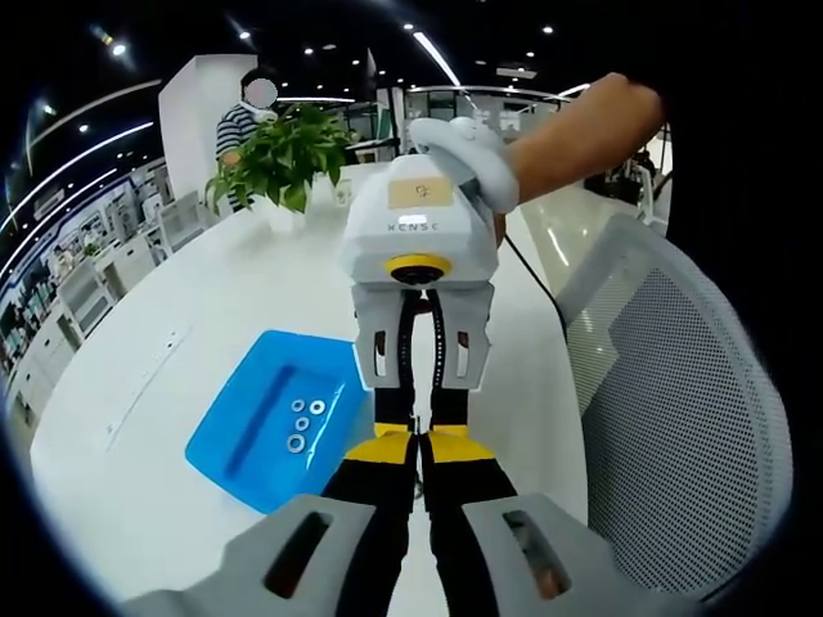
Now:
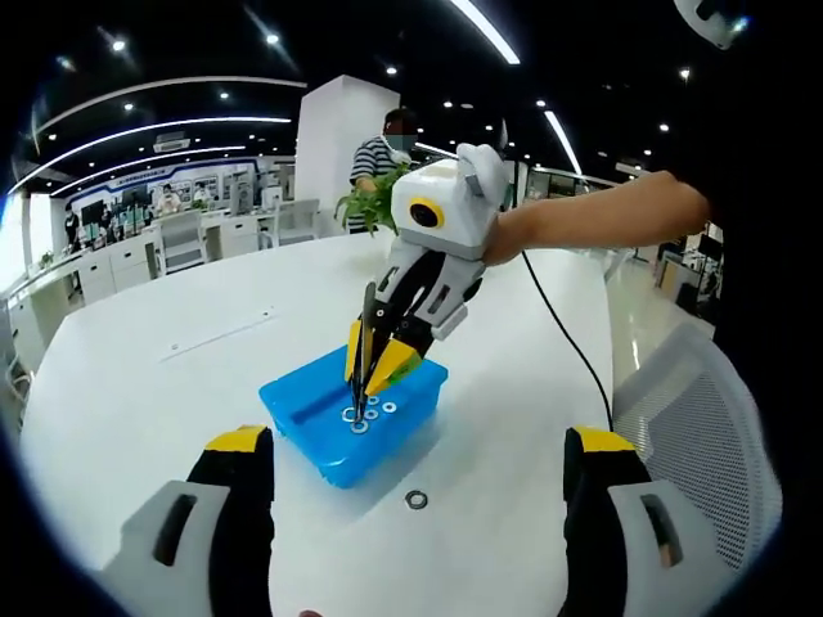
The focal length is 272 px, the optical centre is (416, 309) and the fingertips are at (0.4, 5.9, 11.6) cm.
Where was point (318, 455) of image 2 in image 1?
[265, 501]
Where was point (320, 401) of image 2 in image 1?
[250, 428]
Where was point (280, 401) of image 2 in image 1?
[210, 454]
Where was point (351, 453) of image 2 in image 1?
[299, 479]
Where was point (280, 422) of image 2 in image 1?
[217, 479]
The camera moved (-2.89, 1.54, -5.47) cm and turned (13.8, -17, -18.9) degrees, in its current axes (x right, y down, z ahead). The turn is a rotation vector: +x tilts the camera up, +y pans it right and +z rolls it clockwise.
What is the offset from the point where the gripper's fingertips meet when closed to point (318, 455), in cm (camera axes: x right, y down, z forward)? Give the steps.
In image 1: (265, 501)
Lens distortion: too large to triangulate
Depth by eye: about 17.4 cm
Right of the camera: about -7.4 cm
Down from the camera: about 11.1 cm
From the fingertips = (right, down, depth) - fingertips = (-7.4, 11.1, 17.4) - (0.4, 5.9, 11.6) = (-7.8, 5.2, 5.8) cm
If I closed now, would that point be between the fingertips? no
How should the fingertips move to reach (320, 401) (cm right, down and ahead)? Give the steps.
In image 1: (250, 428)
Lens distortion: noticeable, but triangulation still works here
Corrected for the turn = (250, 428) rotated by (-13.8, 17, 18.9) degrees = (296, 441)
Parallax in y = 441 - 401 = 40 px
Pixels from centre = 441 - 309 = 132 px
Depth = (focal length * move down - pixels from centre * move ahead) / parallax = (272 * 1.54 - 132 * (-5.47)) / 40 = (418.88 - (-722.04)) / 40 = 1140.92 / 40 = 28.5 cm
Right of the camera: about -11.0 cm
Down from the camera: about 10.6 cm
From the fingertips = (right, down, depth) - fingertips = (-11.0, 10.6, 28.5) - (0.4, 5.9, 11.6) = (-11.4, 4.7, 16.9) cm
If I closed now, would that point be between the fingertips? no
